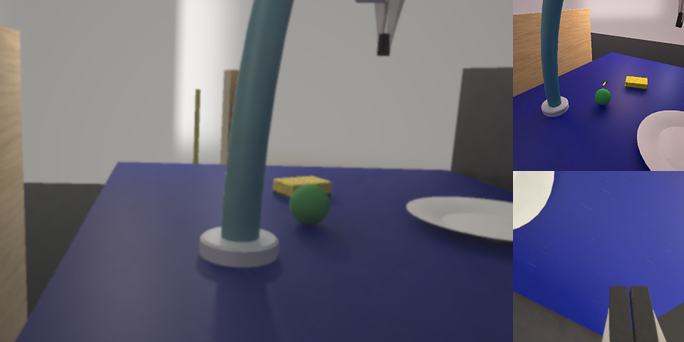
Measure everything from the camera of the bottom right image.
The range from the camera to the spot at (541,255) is 16.1 inches.
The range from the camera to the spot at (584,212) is 13.8 inches.
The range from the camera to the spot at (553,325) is 20.1 inches.
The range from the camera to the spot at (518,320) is 18.1 inches.
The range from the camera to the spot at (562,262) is 16.5 inches.
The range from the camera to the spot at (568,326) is 21.2 inches.
